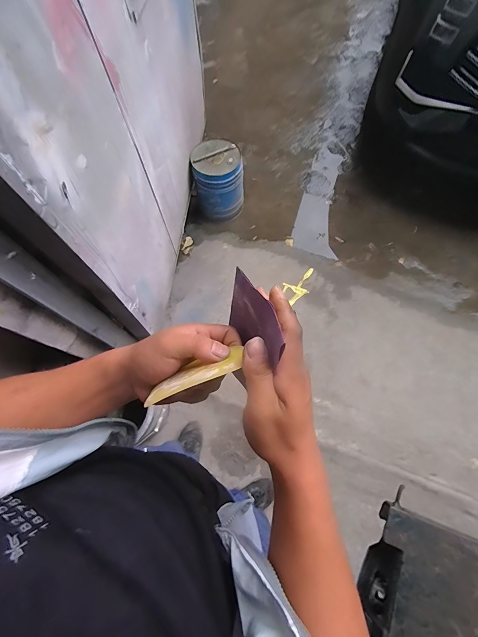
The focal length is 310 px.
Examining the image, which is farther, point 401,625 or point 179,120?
point 179,120

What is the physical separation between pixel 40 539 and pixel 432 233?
6.877 ft

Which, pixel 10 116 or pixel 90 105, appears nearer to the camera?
pixel 10 116

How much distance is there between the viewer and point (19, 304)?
0.73 meters

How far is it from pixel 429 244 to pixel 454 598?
5.499 ft

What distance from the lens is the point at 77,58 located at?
0.63m

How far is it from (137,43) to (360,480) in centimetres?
164.2

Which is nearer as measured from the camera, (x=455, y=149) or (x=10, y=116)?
(x=10, y=116)

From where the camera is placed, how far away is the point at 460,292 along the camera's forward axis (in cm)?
162.1

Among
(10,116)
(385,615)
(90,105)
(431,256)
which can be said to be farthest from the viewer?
(431,256)

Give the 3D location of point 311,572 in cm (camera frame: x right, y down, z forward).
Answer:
(5.3, 18.7, 22.5)

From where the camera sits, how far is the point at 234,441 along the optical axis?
1.25 meters

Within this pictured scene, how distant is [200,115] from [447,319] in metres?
1.67

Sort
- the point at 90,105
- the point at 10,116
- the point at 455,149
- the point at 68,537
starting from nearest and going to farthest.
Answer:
the point at 68,537 < the point at 10,116 < the point at 90,105 < the point at 455,149

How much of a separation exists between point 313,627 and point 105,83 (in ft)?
3.29

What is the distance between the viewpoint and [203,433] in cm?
124.9

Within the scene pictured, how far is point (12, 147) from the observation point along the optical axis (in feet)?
1.57

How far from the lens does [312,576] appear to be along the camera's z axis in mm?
223

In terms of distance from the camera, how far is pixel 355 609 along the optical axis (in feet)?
0.75

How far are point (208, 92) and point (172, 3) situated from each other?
1.16 meters

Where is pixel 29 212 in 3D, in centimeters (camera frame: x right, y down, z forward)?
(-37.2, -18.9, 54.4)

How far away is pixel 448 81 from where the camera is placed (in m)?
1.39

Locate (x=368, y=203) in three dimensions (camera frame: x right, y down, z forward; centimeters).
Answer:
(79.9, -71.2, 188.6)
